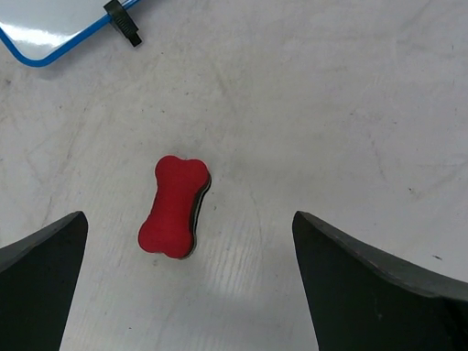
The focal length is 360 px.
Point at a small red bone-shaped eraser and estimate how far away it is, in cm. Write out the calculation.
Location: (167, 233)
Edges: (163, 253), (186, 160)
Size in pixels = sqrt((186 - 163)^2 + (253 - 160)^2) = 96 px
True size ≈ 6.8 cm
Distance = focal length * true size / size in pixels = 360 * 6.8 / 96 = 25.5 cm
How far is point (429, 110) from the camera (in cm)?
25.3
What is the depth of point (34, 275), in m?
0.102
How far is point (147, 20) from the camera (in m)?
0.322
